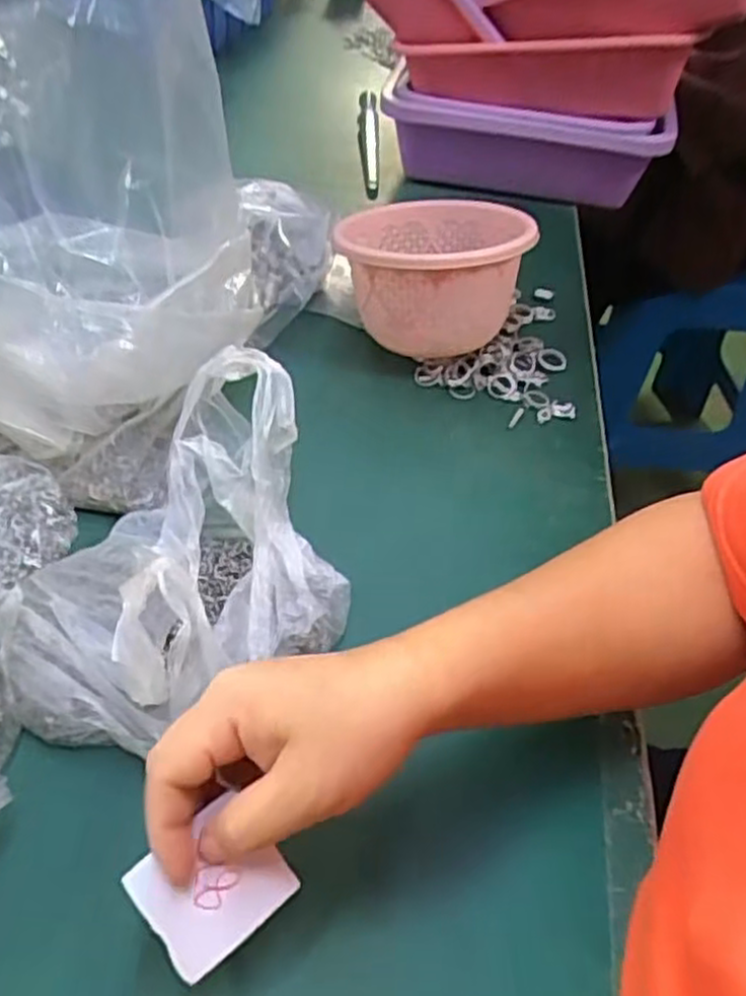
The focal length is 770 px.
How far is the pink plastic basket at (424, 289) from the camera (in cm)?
59.3
